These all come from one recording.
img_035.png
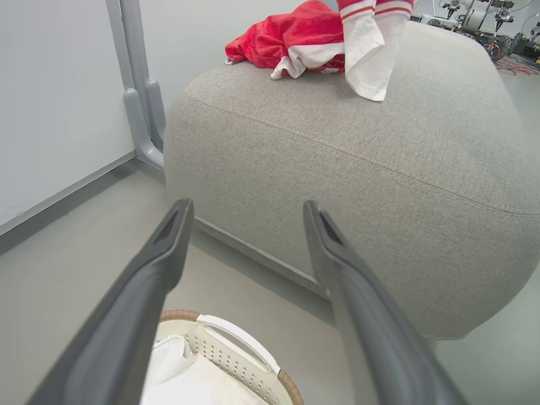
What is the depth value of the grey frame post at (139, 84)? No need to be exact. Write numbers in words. Sixty-five centimetres
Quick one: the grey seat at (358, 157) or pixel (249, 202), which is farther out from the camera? Pixel (249, 202)
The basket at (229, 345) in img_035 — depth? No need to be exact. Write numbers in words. Thirty-five centimetres
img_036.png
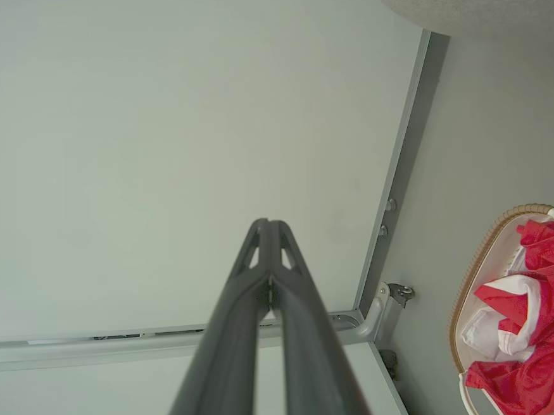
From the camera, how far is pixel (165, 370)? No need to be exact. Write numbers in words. Eighty centimetres
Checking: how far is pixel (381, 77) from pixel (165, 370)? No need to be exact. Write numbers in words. Ninety centimetres
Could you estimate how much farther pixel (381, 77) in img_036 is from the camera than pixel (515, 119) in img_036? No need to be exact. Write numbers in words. Fourteen centimetres
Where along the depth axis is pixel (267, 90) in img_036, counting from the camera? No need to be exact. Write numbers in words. Sixty-eight centimetres
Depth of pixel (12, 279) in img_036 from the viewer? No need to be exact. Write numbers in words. Eighty centimetres
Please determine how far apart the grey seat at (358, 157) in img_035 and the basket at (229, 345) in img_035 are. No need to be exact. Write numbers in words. Twenty-nine centimetres
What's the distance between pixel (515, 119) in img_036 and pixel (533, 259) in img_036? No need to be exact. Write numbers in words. Thirty-two centimetres
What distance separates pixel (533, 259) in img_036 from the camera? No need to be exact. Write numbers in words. Thirty-five centimetres
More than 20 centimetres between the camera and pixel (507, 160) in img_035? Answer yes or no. Yes
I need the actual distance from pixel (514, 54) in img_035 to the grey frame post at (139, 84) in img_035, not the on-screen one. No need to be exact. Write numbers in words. Three hundred fifteen centimetres
